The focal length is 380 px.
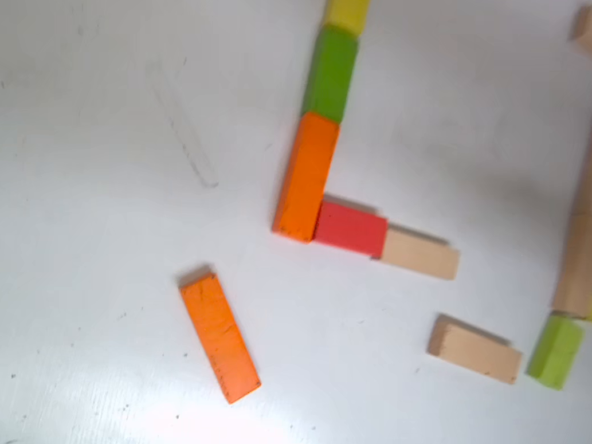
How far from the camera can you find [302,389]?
0.304 metres

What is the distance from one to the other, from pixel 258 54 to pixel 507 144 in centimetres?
24.3

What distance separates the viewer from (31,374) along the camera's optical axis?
0.718 feet

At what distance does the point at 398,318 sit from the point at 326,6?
24.3cm

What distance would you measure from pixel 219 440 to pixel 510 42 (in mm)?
408

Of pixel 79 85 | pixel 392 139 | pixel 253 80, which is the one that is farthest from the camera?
pixel 392 139

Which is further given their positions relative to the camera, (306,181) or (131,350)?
(306,181)

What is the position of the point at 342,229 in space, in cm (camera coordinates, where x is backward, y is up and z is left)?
(-31.1, -0.7, -3.3)

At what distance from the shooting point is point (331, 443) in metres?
0.314

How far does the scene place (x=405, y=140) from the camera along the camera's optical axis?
1.164ft

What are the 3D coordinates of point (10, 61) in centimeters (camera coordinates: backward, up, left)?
(-22.6, 9.8, 18.4)

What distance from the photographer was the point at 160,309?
10.18 inches

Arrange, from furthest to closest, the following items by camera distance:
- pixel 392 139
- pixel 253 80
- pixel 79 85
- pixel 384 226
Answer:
1. pixel 392 139
2. pixel 384 226
3. pixel 253 80
4. pixel 79 85

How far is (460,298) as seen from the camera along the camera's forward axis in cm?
37.5

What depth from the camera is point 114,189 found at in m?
0.250

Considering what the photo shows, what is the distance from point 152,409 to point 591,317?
1.367 ft

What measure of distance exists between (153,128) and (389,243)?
203 mm

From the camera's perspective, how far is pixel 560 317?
412 millimetres

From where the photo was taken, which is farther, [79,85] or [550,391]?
[550,391]

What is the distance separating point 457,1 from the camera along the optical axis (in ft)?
1.254

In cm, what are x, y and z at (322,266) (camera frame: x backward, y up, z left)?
(-31.7, -3.4, -1.8)

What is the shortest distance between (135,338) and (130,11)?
21.3 cm

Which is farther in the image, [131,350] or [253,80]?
[253,80]
